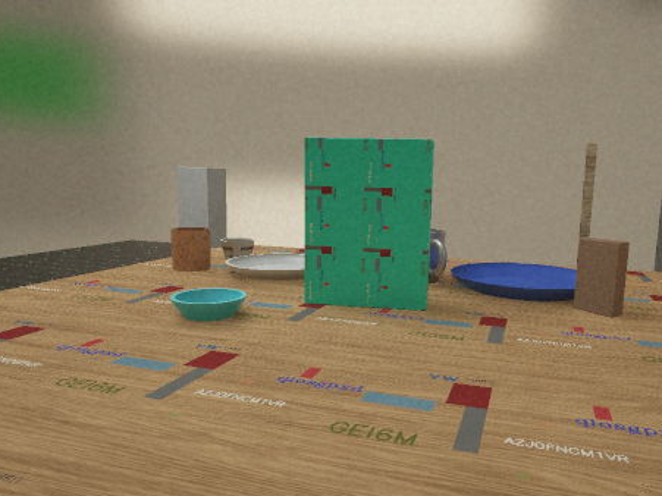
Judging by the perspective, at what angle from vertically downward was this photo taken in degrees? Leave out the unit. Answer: 83
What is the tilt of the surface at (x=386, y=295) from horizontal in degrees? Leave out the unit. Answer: 90
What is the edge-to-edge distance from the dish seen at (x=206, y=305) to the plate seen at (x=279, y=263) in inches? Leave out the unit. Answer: 5.1
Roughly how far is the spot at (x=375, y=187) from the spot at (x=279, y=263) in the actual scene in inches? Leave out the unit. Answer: 12.7
